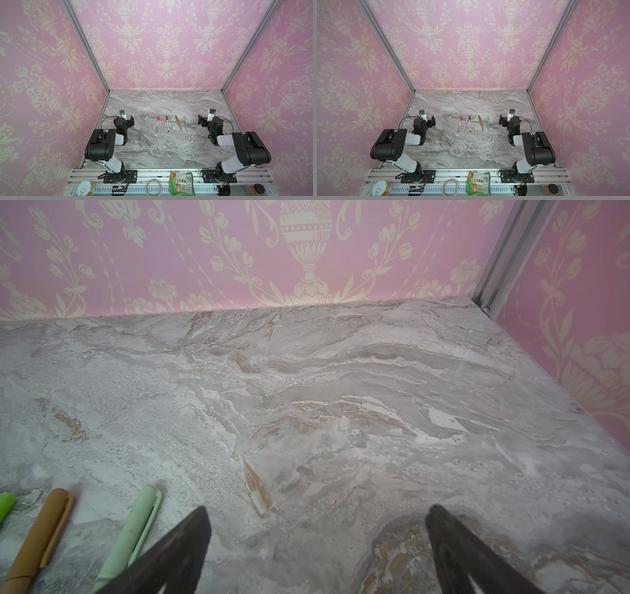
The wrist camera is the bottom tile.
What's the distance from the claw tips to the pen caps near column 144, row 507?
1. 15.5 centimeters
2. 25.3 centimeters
1. 15.5 centimeters
